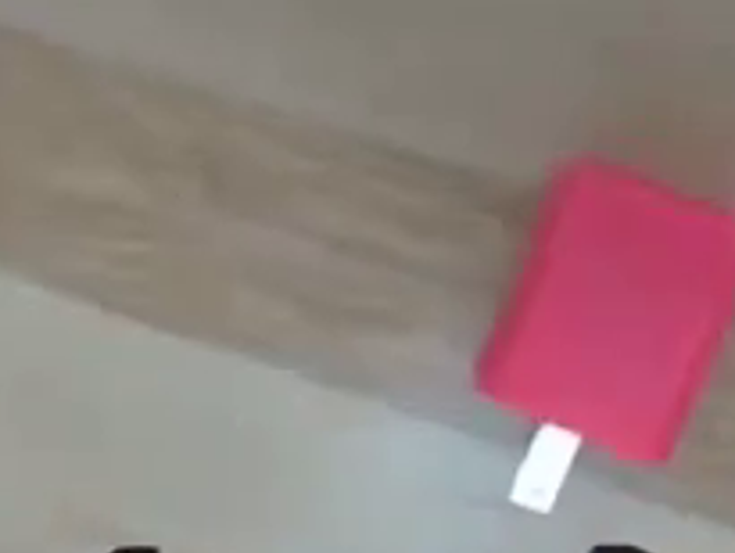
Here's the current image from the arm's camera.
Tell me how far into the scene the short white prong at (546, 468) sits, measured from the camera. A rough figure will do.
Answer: 217 mm.
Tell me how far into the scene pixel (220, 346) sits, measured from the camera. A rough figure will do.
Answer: 226 mm.
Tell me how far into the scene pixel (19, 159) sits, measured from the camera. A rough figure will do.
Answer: 228 mm.
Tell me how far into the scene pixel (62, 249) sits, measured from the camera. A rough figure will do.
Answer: 229 mm.
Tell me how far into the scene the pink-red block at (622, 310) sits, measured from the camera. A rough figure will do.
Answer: 182 mm.
